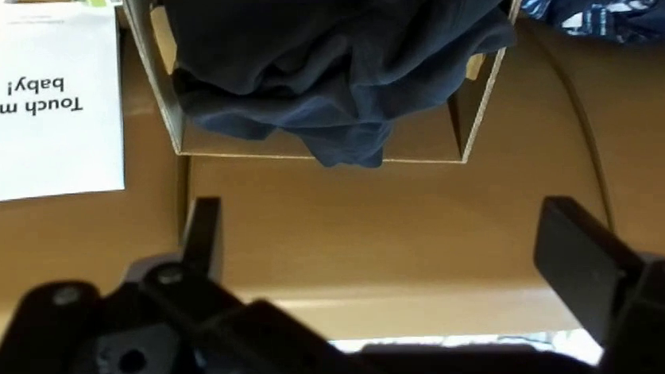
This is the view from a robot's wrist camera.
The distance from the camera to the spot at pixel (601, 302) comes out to 138mm.
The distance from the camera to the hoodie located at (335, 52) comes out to 548mm.
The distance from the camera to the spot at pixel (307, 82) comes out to 581mm.
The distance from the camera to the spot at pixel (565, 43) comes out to 983mm.
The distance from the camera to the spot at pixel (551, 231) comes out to 162mm.
